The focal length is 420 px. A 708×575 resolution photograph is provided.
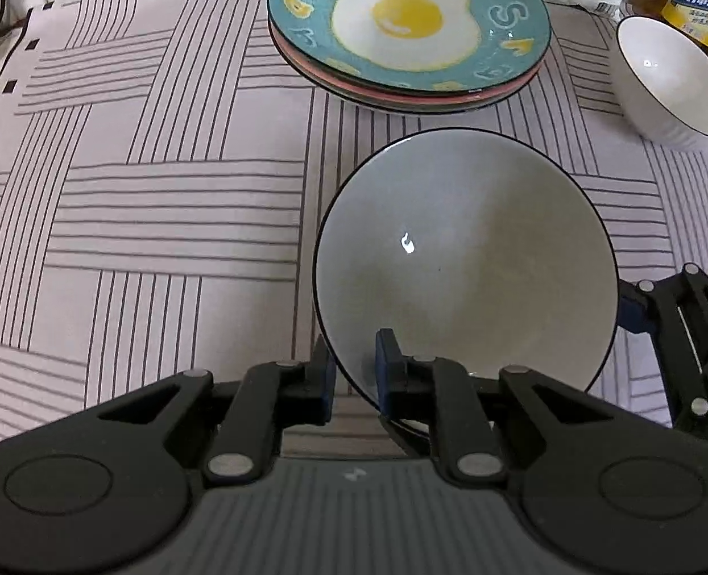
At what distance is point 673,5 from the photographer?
0.24 m

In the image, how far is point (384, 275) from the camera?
164 millimetres

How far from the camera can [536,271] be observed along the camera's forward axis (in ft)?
0.54

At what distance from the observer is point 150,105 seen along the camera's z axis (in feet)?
0.85

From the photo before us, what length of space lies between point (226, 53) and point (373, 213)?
21.1 cm

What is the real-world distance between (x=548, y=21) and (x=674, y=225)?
0.17 m

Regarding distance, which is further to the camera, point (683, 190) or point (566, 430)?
point (683, 190)

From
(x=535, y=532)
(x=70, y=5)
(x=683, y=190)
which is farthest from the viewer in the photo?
(x=70, y=5)

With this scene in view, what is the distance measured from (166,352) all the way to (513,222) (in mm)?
185

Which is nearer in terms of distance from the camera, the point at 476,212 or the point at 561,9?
the point at 476,212

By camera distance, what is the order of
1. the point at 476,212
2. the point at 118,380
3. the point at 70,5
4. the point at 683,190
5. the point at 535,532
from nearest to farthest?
the point at 535,532, the point at 476,212, the point at 118,380, the point at 683,190, the point at 70,5

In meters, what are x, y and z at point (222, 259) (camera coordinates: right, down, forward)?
(-0.073, -0.015, 0.228)

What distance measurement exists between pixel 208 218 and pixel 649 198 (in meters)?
0.29

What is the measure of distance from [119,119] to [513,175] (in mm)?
266

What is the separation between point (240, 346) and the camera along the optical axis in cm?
21.5

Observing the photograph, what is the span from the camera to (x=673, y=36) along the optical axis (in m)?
0.22

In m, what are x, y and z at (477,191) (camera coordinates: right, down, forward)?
(0.050, -0.038, 0.163)

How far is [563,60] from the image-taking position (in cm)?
27.1

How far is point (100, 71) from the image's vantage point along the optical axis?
10.66 inches

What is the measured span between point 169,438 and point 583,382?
13.2 cm

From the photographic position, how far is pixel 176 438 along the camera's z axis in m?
0.07

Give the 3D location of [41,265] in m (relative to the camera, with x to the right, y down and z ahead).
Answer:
(-0.208, -0.010, 0.227)

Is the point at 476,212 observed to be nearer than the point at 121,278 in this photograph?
Yes
